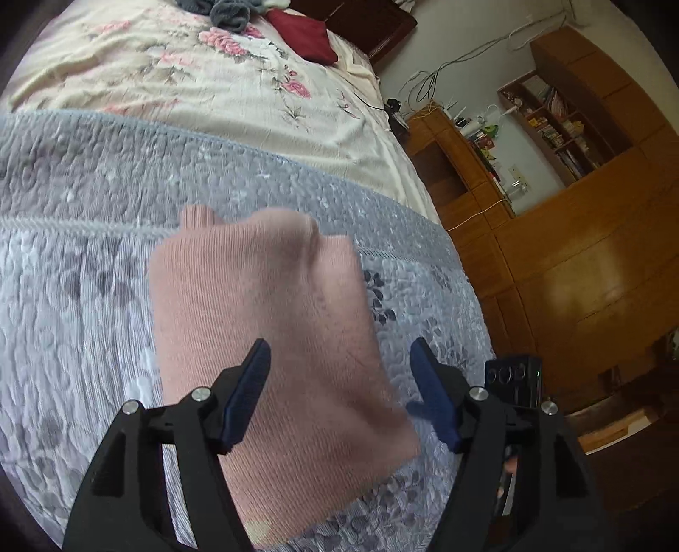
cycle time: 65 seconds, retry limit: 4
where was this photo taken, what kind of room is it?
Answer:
a bedroom
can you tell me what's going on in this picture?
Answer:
a two-fingered gripper is held over a pink ribbed garment lying on a bed, with wooden furniture and shelves off to the right.
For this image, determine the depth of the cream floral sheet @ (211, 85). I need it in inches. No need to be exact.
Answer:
Approximately 13 in
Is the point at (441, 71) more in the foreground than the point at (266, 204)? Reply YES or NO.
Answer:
NO
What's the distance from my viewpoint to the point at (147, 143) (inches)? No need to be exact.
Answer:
Approximately 9 in
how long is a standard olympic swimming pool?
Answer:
50 metres
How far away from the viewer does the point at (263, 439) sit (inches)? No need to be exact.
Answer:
Approximately 5 in
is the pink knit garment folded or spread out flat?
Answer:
it's loosely folded, with one corner sticking out to the side.
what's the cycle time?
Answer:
65 seconds
